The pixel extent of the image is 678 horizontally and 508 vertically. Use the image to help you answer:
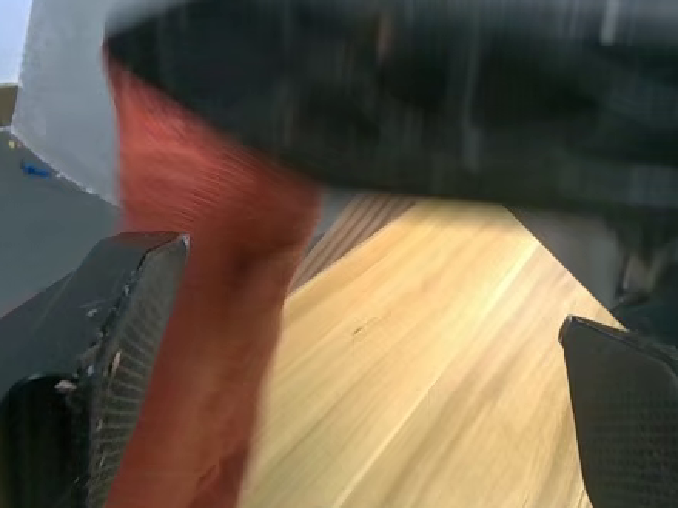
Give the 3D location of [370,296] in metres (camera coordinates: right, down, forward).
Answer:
(0.019, 0.027, 0.387)

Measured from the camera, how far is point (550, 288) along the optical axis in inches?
19.29

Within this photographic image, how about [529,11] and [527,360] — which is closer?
[529,11]

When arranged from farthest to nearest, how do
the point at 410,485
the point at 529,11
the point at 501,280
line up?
the point at 501,280 > the point at 410,485 > the point at 529,11

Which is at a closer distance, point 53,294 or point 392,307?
point 53,294

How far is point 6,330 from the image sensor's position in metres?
0.066

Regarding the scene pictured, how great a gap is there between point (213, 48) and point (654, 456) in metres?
0.081

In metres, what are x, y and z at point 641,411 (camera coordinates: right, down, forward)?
(0.041, 0.022, 0.082)

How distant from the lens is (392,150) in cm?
8.4

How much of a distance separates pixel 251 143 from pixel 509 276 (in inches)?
15.86

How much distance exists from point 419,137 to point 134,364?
4.7 cm

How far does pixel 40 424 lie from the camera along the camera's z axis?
0.062 metres

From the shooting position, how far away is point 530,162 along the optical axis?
3.07 inches

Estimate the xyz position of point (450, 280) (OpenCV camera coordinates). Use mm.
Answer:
(77, 19, 429)

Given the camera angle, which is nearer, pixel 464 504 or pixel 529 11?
pixel 529 11

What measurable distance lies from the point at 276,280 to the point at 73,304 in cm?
6.2

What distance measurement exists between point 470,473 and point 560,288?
0.696 feet

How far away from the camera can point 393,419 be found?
342 millimetres

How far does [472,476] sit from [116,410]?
1.006ft

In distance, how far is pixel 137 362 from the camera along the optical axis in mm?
78

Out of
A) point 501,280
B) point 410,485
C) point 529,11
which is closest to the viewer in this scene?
point 529,11

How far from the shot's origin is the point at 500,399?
38.5 centimetres

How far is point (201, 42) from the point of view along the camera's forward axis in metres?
0.087
